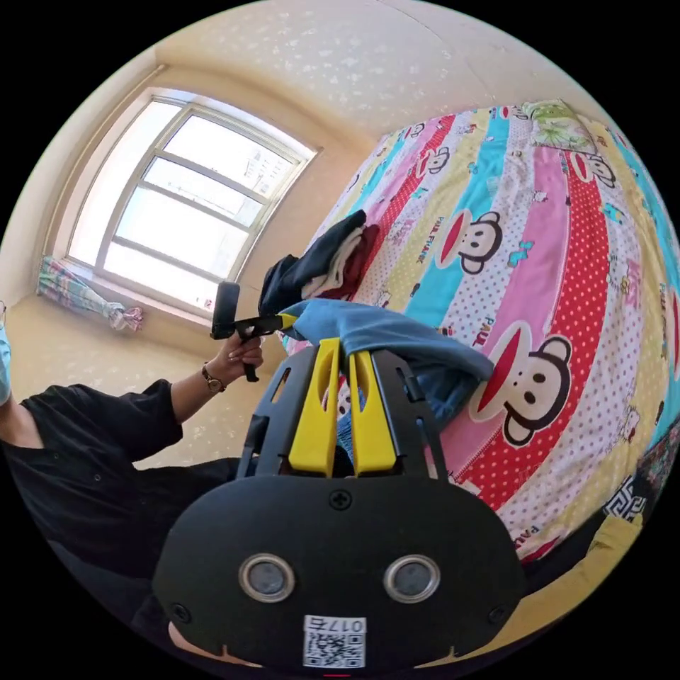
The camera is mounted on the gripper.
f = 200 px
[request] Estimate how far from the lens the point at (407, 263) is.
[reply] 47.7 centimetres
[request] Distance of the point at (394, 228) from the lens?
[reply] 54.4 centimetres
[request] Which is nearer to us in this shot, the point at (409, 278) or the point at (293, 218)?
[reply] the point at (409, 278)
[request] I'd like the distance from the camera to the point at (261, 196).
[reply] 118.0 centimetres
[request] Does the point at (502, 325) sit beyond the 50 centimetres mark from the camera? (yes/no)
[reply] no
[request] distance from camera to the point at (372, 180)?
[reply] 76.4 centimetres
